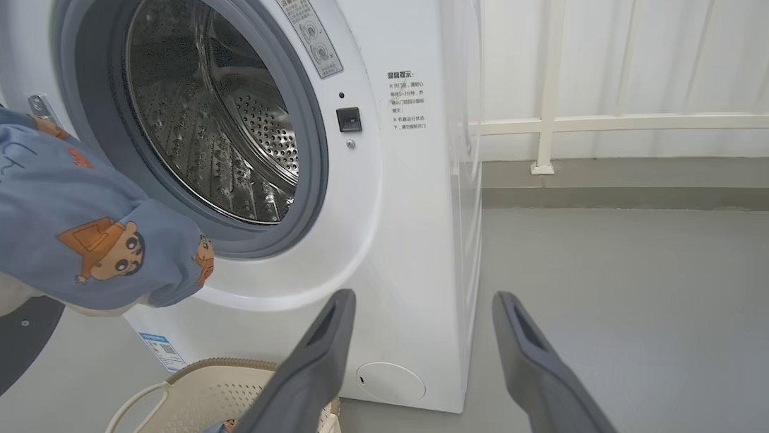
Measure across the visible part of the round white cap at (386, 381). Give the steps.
Real size ≈ 10.3 cm
Edges: (356, 372), (423, 394)
Apparent size = sqrt((423 - 356)^2 + (394 - 372)^2) = 71 px
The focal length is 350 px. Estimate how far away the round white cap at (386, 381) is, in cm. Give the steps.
Distance = focal length * real size / apparent size = 350 * 10.3 / 71 = 50.8 cm
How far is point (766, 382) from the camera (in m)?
0.52
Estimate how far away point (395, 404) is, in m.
0.54
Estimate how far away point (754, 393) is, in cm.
50.9
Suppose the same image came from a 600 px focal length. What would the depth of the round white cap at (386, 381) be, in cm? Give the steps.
Distance = focal length * real size / apparent size = 600 * 10.3 / 71 = 87.0 cm
